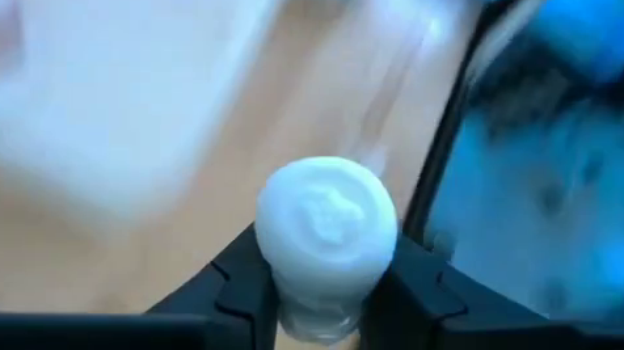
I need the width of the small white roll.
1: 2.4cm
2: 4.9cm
1
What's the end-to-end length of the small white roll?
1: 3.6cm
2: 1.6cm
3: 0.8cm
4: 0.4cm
1
